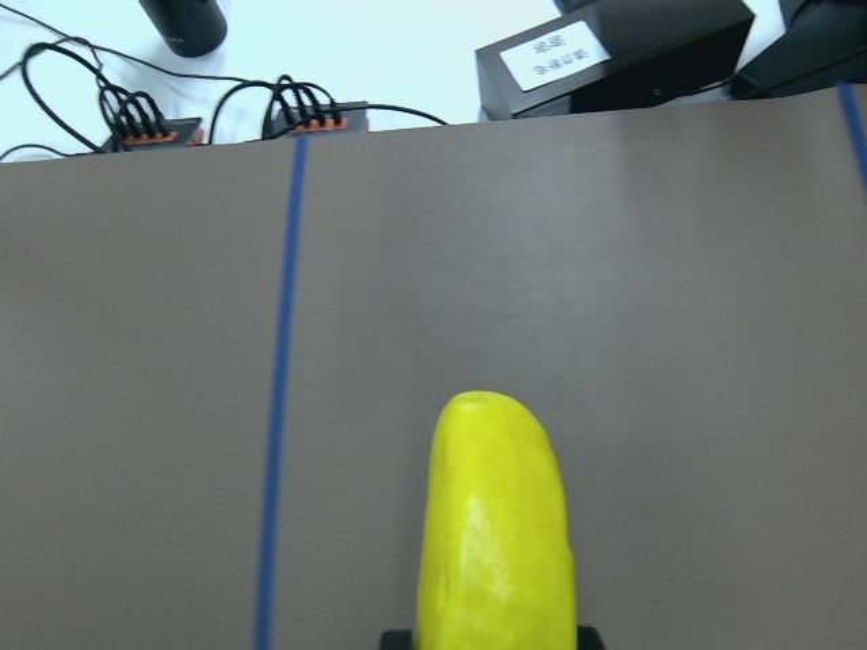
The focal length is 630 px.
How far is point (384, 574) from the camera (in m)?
0.36
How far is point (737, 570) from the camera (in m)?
0.34
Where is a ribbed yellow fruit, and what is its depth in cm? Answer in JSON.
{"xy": [497, 565], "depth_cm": 13.8}
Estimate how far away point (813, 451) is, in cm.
35.8
